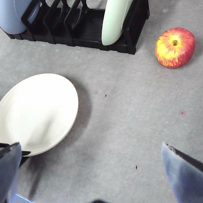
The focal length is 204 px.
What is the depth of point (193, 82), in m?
0.40
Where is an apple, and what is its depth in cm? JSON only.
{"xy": [176, 47], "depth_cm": 37.3}
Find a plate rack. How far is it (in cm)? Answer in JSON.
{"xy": [87, 34], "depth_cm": 52.7}
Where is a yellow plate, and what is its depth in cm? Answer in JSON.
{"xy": [35, 111], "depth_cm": 48.7}
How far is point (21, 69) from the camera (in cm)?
56.3
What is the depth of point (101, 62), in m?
0.49
